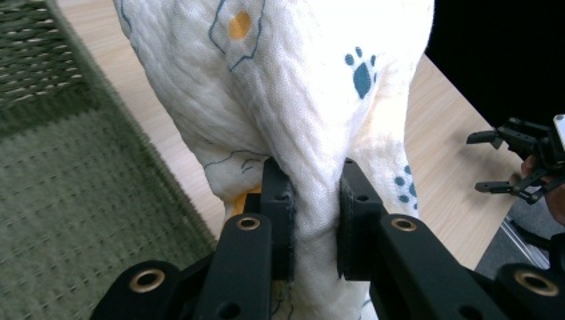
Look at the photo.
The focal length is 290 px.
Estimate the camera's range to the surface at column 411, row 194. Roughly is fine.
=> Approximately 12 cm
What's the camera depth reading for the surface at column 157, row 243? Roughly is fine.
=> Approximately 28 cm
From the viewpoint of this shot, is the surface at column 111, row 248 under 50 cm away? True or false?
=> True
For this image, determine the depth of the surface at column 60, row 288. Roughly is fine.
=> Approximately 24 cm
